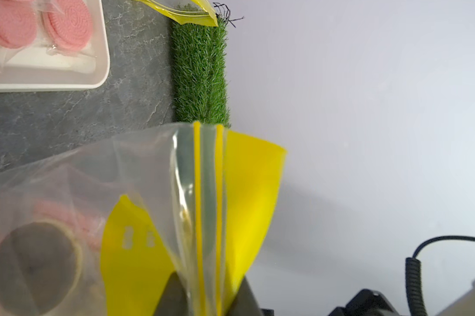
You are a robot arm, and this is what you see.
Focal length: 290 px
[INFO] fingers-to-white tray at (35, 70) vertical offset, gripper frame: up by 2 centimeters
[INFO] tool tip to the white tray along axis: 14 centimeters
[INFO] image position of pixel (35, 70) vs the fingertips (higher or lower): higher
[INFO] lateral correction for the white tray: left by 12 centimeters
